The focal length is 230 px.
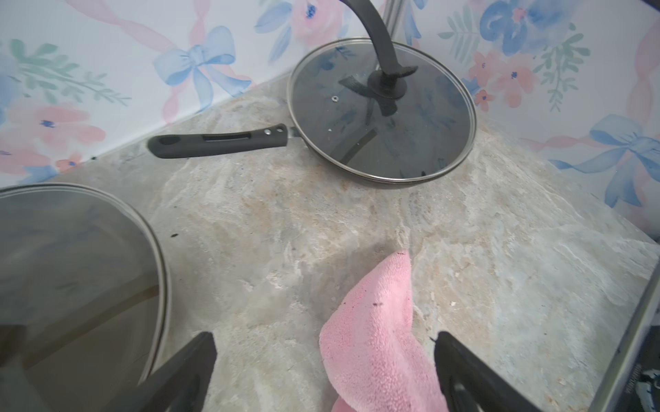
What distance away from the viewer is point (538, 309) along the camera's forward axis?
13.23 inches

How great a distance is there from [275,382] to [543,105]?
0.693 meters

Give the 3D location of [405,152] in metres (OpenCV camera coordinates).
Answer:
(0.119, -0.079, 0.339)

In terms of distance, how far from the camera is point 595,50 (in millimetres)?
401

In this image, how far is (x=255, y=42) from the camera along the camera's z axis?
0.462 meters

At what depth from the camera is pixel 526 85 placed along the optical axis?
49.7cm

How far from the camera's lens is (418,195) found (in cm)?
40.8

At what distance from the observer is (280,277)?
0.328m

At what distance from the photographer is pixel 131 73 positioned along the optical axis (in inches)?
14.57

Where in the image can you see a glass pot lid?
[71,249]

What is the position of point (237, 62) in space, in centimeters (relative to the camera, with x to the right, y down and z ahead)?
(-17.7, -27.9, 46.6)

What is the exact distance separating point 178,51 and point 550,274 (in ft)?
2.278

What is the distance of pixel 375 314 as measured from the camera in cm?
23.1

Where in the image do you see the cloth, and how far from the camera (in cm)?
(375, 339), 21.6 cm

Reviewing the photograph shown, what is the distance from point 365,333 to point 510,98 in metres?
0.607

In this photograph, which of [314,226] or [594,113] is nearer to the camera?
[314,226]

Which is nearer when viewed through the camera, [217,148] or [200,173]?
[217,148]

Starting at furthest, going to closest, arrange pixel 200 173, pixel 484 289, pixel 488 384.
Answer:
pixel 200 173, pixel 484 289, pixel 488 384

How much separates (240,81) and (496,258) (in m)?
0.577
